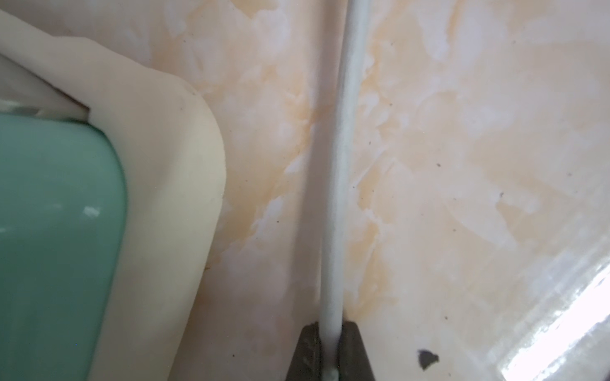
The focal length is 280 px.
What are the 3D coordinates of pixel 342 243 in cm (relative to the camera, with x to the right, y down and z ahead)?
(1.2, 1.6, 8.8)

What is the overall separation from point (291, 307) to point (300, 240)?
0.022m

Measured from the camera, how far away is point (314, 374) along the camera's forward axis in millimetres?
72

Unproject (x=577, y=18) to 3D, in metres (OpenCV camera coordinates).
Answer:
(0.078, -0.046, 0.073)

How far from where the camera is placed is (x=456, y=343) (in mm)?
86

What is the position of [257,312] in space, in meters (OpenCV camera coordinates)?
(-0.016, 0.040, 0.100)

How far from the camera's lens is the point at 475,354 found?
0.085m

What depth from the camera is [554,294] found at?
0.079 m

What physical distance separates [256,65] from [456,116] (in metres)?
0.066

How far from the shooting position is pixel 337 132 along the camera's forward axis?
8.5cm

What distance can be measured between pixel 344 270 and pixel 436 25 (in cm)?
7.7

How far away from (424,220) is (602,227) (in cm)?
5.0

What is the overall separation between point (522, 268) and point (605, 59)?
0.061 m

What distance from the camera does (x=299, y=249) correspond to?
9.5 cm

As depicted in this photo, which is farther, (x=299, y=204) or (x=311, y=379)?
(x=299, y=204)

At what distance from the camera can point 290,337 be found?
0.098 m

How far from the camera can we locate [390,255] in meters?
0.089

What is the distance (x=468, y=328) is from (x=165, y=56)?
133mm

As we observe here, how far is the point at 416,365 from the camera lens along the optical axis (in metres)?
0.089

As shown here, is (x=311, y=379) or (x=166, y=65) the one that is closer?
(x=311, y=379)
